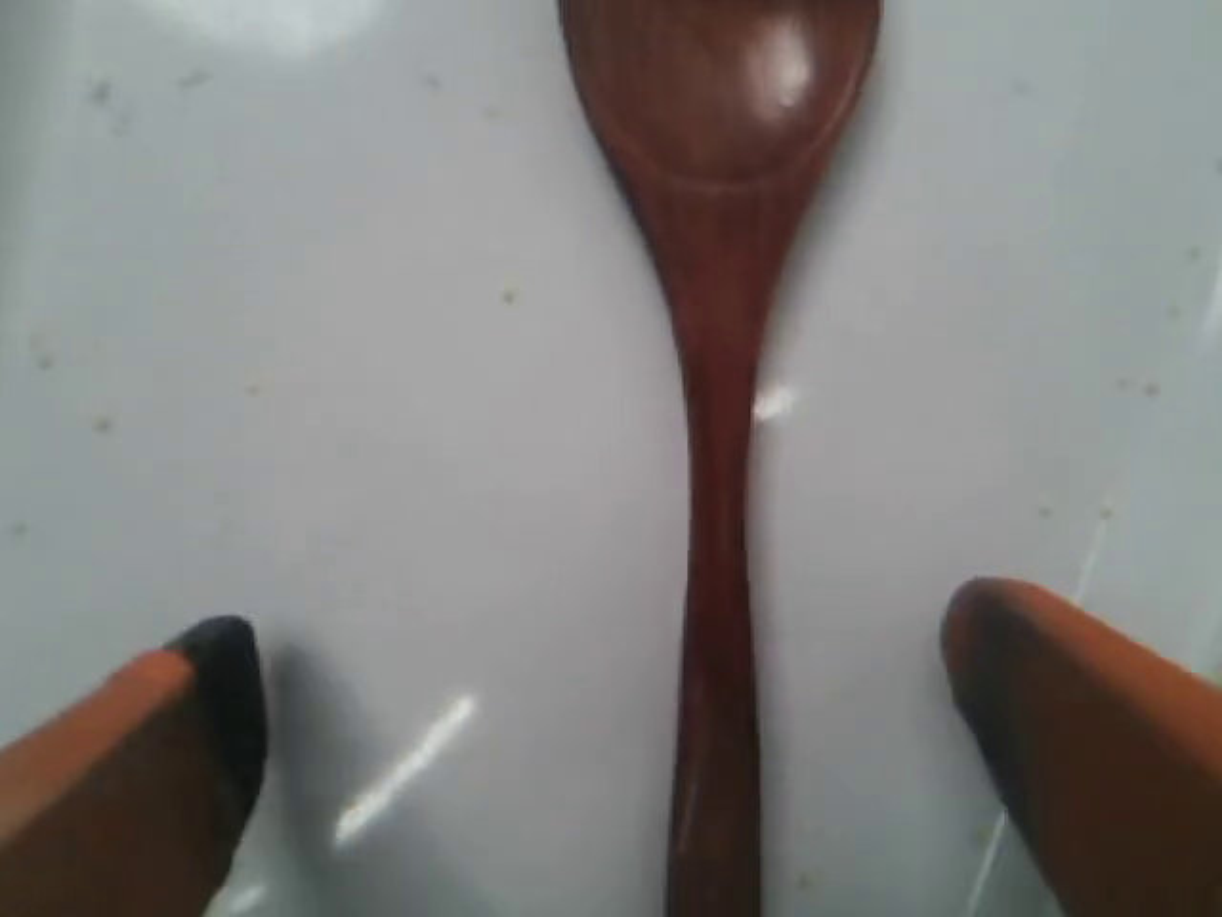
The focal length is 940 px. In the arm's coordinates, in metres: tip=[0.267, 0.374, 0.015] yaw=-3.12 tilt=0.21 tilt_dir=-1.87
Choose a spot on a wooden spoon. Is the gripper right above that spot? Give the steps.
Wooden spoon: pixel (716, 476)
Going straight down, the gripper lands at: (607, 625)
Offset right in the image ≈ 0.014 m
Offset up in the image ≈ 0.025 m
Image right, in the arm's axes = (cos(yaw), sin(yaw)) = (cos(-3.12), sin(-3.12)) = (-1.000, -0.022)
Image up, in the arm's axes = (-sin(yaw), cos(yaw)) = (0.022, -1.000)
Move = offset right × image right + offset up × image up = 0.014 × (-1.000, -0.022) + 0.025 × (0.022, -1.000) = (-0.013, -0.025) m
Target = tip + move = (0.267, 0.374) + (-0.013, -0.025) = (0.254, 0.349) m
Length of the move = √((-0.013)² + (-0.025)²) = 0.028 m
Lined up (within 0.02 m)? 0.028 ≥ 0.02, so no
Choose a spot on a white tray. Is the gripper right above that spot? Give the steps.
White tray: pixel (344, 383)
Going straight down, the gripper lands at: (607, 625)
Offset right in the image ≈ -0.038 m
Offset up in the image ≈ 0.035 m
Image right, in the arm's axes = (cos(yaw), sin(yaw)) = (cos(-3.12), sin(-3.12)) = (-1.000, -0.022)
Image up, in the arm's axes = (-sin(yaw), cos(yaw)) = (0.022, -1.000)
Move = offset right × image right + offset up × image up = -0.038 × (-1.000, -0.022) + 0.035 × (0.022, -1.000) = (0.039, -0.034) m
Target = tip + move = (0.267, 0.374) + (0.039, -0.034) = (0.306, 0.340) m
Length of the move = √(0.039² + (-0.034)²) = 0.052 m
Lined up (within 0.02 m)? 0.052 ≥ 0.02, so no
